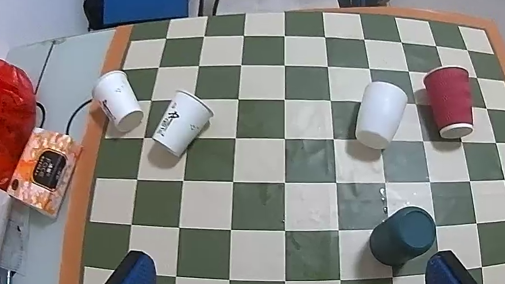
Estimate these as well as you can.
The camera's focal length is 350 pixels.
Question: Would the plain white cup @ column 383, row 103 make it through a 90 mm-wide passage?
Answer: Yes.

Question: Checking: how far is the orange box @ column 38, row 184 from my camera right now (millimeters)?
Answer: Around 469 mm.

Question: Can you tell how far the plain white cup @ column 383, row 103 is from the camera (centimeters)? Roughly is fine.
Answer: Around 53 cm.

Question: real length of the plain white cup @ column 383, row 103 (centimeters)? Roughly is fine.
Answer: Around 11 cm.

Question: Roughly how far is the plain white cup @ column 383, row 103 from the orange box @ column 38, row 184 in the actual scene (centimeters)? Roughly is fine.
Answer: Around 57 cm.

